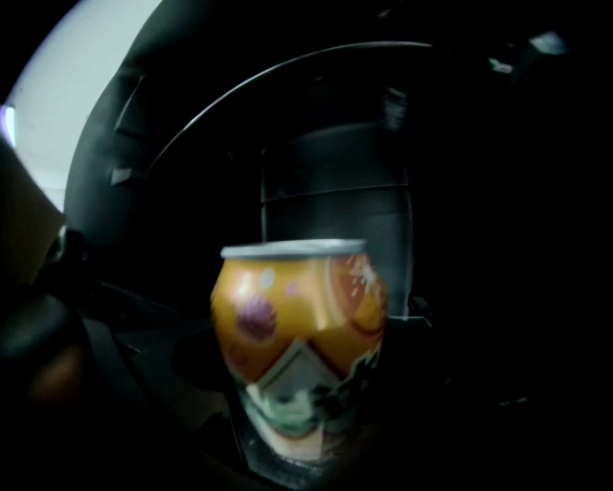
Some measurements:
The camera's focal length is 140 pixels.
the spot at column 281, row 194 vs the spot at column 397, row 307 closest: the spot at column 397, row 307
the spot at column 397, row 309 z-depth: 209 mm
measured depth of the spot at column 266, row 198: 295 mm
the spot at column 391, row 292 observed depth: 214 mm
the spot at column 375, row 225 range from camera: 221 mm
